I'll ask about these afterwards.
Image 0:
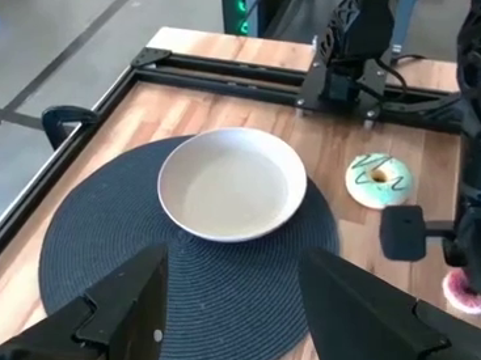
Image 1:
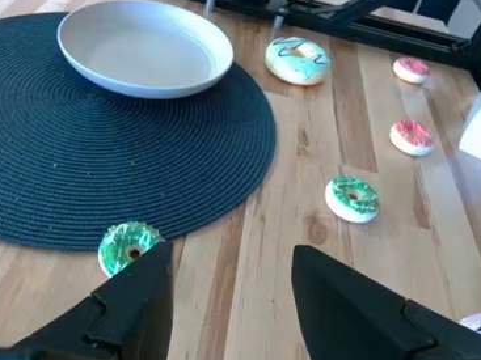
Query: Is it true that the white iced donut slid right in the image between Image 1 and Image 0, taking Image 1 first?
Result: yes
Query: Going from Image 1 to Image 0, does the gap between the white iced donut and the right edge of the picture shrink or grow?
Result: shrink
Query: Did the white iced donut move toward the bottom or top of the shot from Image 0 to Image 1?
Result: top
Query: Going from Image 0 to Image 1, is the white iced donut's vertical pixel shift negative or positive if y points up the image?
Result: positive
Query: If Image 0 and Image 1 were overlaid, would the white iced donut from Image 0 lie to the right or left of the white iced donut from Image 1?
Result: right
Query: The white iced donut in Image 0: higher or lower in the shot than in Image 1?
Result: lower
